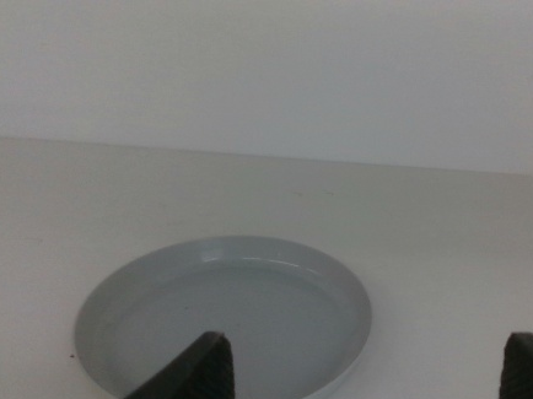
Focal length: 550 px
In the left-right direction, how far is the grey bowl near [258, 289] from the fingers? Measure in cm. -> About 7.1 centimeters to the left, I think.
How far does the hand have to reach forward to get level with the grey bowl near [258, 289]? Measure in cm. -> Something like 27.6 centimeters.
